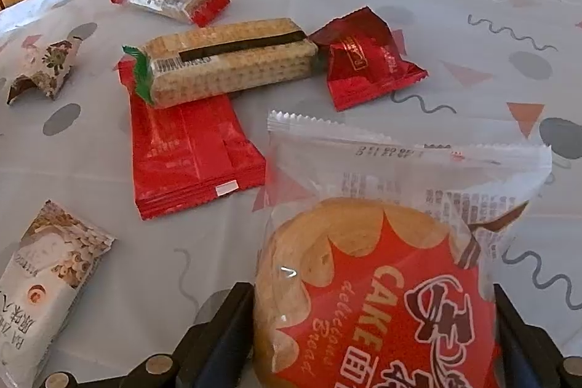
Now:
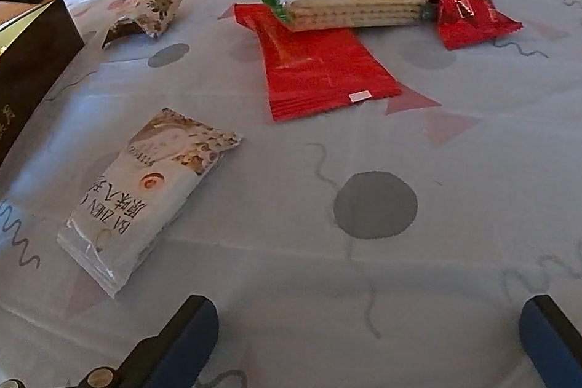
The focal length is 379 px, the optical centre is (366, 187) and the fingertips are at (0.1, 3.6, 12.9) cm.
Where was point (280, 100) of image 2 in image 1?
[145, 199]
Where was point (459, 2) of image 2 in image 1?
[352, 52]
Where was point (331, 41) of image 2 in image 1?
[204, 115]
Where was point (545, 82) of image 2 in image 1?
[445, 151]
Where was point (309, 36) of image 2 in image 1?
[179, 112]
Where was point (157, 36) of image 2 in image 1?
[53, 95]
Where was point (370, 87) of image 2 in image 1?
[237, 176]
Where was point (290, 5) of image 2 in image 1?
[155, 81]
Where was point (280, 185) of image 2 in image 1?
[147, 300]
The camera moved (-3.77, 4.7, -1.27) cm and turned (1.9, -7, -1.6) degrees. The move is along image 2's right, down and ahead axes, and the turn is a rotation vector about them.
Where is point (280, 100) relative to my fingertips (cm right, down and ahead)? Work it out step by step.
Same point in image 1: (145, 199)
Lens distortion: significant, but it mostly cancels in the depth
With the camera's turn undone = (145, 199) rotated by (-1.9, 7, 1.6) degrees = (203, 205)
Disparity in y = 205 - 100 = 105 px
Pixels from centre = 205 - 187 = 18 px
Depth = (focal length * move down - pixels from centre * move ahead) / disparity = (379 * 4.7 - 18 * (-1.27)) / 105 = (1781.3 - (-22.86)) / 105 = 1804.16 / 105 = 17.2 cm
Right of the camera ≈ -4.0 cm
Down from the camera ≈ -4.1 cm
From the fingertips = (right, down, depth) - fingertips = (-4.0, -4.1, 17.2) - (0.1, 3.6, 12.9) = (-4.1, -7.7, 4.3) cm
Between the fingers? no
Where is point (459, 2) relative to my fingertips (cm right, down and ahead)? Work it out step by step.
Same point in image 1: (352, 52)
Lens distortion: too large to triangulate
Depth ≈ 20.3 cm
Right of the camera ≈ 5.6 cm
Down from the camera ≈ -11.1 cm
From the fingertips = (right, down, depth) - fingertips = (5.6, -11.1, 20.3) - (0.1, 3.6, 12.9) = (5.5, -14.7, 7.4) cm
Between the fingers? no
